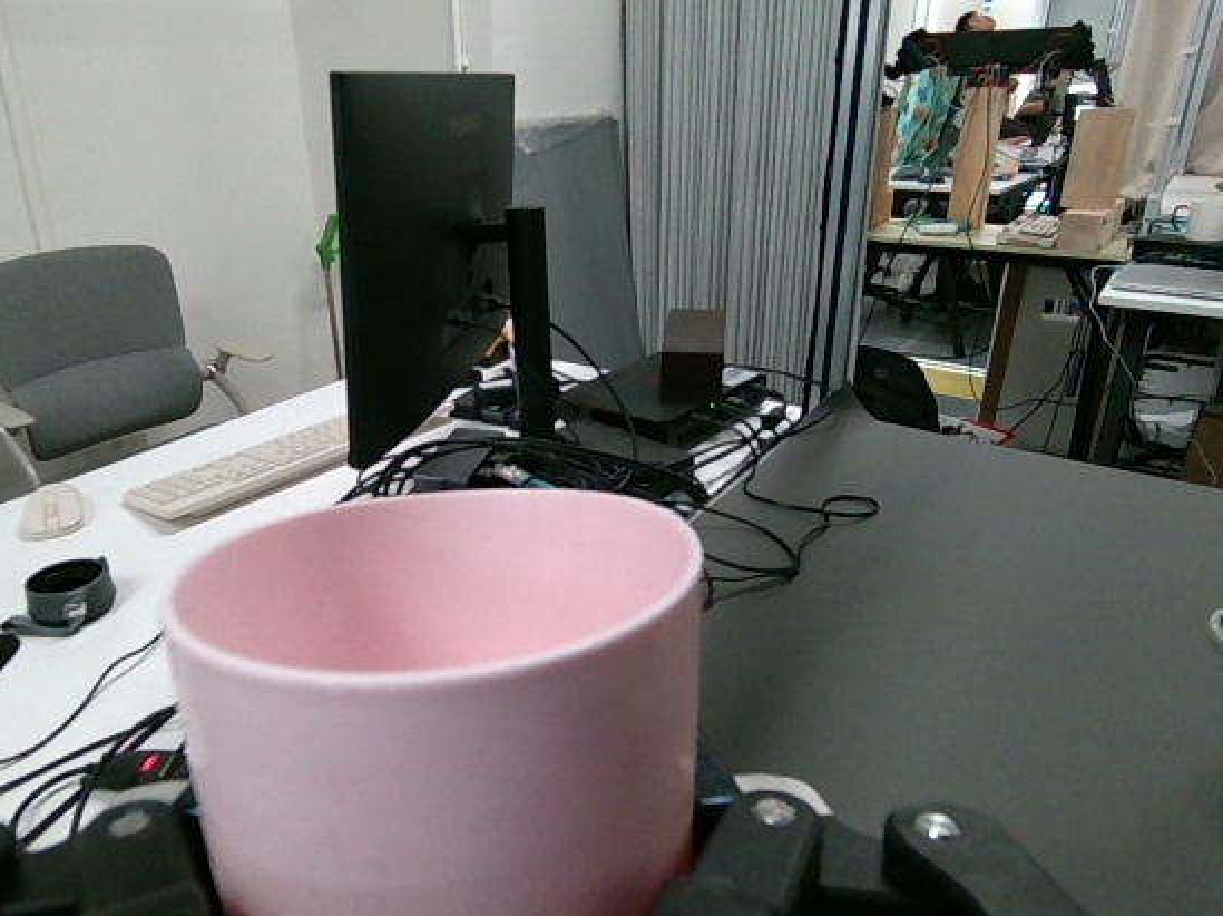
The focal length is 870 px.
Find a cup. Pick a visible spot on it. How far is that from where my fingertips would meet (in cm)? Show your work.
Where the fingertips would meet: at (480, 761), depth ≈ 16.4 cm
Cup: at (435, 687), depth ≈ 8.1 cm
Ahead = object depth - fingertip depth = 8.1 - 16.4 = -8.3 cm
Right of the fingertips ≈ 0.1 cm
Down from the fingertips ≈ -3.8 cm
Distance = √(ahead² + right² + down²) = √((-8.3)² + 0.1² + (-3.8)²) = 9.1 cm
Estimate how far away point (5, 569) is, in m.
0.891
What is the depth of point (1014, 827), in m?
0.547
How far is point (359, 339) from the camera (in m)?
0.706
